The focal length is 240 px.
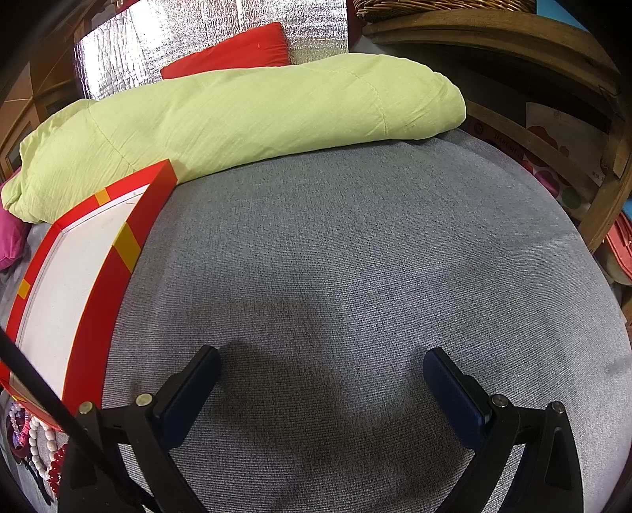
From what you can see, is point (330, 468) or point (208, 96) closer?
point (330, 468)

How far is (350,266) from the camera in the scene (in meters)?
0.137

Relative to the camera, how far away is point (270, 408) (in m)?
0.092

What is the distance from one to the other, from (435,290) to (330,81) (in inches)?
8.62

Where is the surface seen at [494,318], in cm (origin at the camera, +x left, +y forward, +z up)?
(-9.8, 10.9, -2.2)

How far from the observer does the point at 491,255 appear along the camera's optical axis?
13.6 cm

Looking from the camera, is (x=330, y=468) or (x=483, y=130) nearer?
(x=330, y=468)

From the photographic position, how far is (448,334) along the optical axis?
10.7cm

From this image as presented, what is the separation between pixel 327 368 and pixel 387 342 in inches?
1.20

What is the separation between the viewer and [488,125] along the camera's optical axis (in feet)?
1.340

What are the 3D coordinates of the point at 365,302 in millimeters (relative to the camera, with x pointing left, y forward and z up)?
(-23, 122, -12)

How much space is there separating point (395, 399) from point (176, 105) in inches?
12.69

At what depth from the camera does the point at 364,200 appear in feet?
0.571

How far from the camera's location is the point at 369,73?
0.181m

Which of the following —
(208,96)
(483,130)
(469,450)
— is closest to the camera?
(469,450)

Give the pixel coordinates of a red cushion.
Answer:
(237, 51)

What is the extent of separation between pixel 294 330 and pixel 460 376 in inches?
3.04

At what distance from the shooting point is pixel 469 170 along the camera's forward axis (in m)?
0.201
